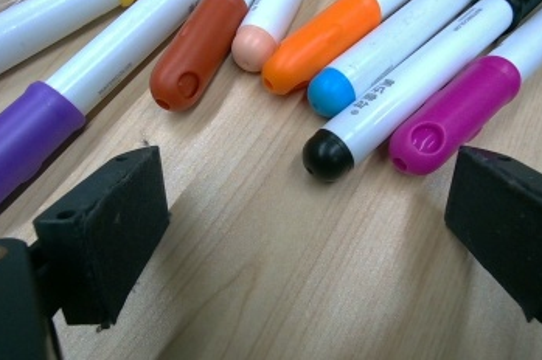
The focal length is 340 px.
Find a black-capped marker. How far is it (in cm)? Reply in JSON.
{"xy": [330, 154], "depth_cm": 9.3}
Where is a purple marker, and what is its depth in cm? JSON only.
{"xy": [16, 134], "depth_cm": 9.4}
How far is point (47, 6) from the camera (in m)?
0.114
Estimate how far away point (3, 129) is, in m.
0.094
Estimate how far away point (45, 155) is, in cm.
10.1
